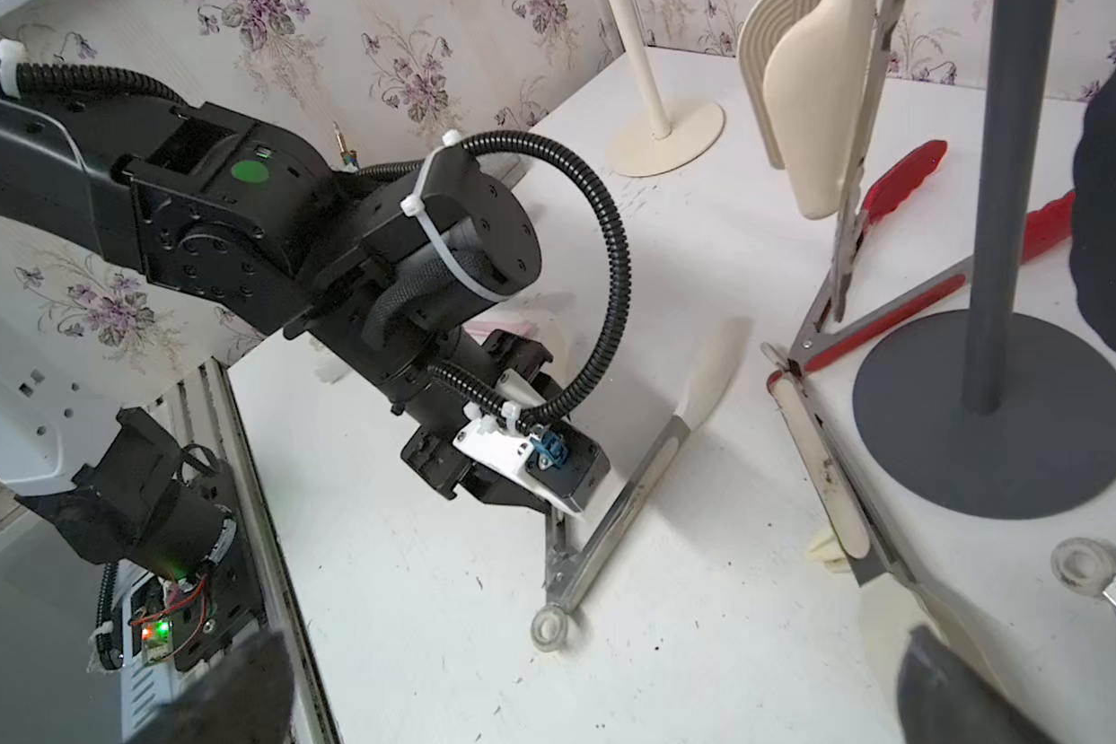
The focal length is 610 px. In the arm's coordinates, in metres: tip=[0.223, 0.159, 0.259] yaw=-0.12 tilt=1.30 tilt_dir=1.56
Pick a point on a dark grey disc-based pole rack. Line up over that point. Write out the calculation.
Dark grey disc-based pole rack: pixel (992, 405)
Spot straight below the gripper: below the picture
Gap right in the picture ≈ 0.160 m
Gap up in the picture ≈ 0.196 m
Picture right, in the arm's axes = (cos(yaw), sin(yaw)) = (cos(-0.12), sin(-0.12)) = (0.993, -0.120)
Picture up, in the arm's axes = (-sin(yaw), cos(yaw)) = (0.120, 0.993)
Move = gap right · picture right + gap up · picture up = 0.160 · (0.993, -0.120) + 0.196 · (0.120, 0.993) = (0.182, 0.175) m
Target = tip + move = (0.223, 0.159) + (0.182, 0.175) = (0.405, 0.334) m
Length of the move = √(0.182² + 0.175²) = 0.252 m
Lined up before moving (within 0.02 m)? 0.252 ≥ 0.02, so no
